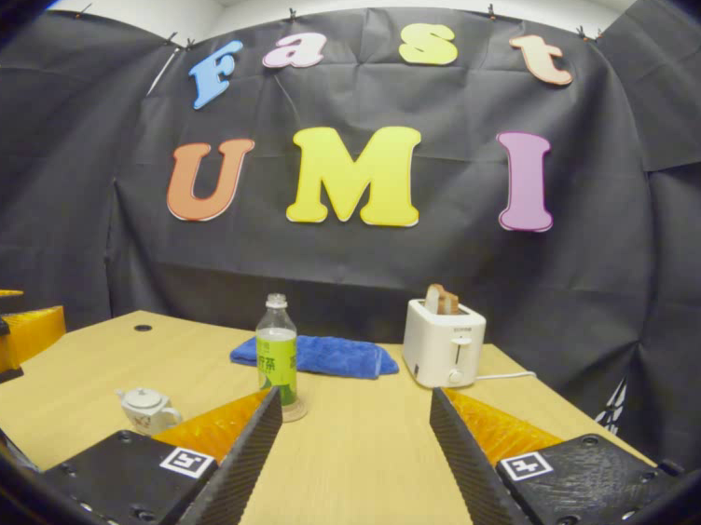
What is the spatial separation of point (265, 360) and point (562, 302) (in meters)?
0.730

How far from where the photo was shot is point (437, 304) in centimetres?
60.6

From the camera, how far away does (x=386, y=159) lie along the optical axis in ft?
2.489

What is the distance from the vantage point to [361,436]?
0.369 m

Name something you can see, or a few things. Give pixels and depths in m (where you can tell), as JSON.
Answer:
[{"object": "toaster", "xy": [444, 343], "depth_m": 0.510}, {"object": "blue cloth", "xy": [323, 355], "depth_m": 0.634}, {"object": "water bottle", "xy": [277, 352]}, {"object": "coaster", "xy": [295, 410], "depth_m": 0.422}]

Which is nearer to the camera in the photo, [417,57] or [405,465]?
[405,465]

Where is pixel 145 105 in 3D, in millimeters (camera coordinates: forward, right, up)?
(956, -969, 825)

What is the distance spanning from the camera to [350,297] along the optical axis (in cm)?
79.6

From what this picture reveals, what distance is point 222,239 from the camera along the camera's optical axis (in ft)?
2.847

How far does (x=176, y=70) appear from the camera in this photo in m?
0.955

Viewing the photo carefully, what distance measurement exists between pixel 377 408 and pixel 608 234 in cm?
76.3

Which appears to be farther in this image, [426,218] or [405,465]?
[426,218]

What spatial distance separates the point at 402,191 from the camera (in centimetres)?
75.1

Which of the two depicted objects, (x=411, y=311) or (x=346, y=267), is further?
(x=346, y=267)

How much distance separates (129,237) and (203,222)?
44.2 centimetres

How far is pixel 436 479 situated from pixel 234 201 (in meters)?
0.922

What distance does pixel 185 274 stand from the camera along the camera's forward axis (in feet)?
2.931

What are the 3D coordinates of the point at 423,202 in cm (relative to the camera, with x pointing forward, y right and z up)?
(73.8, 18.7, 17.5)
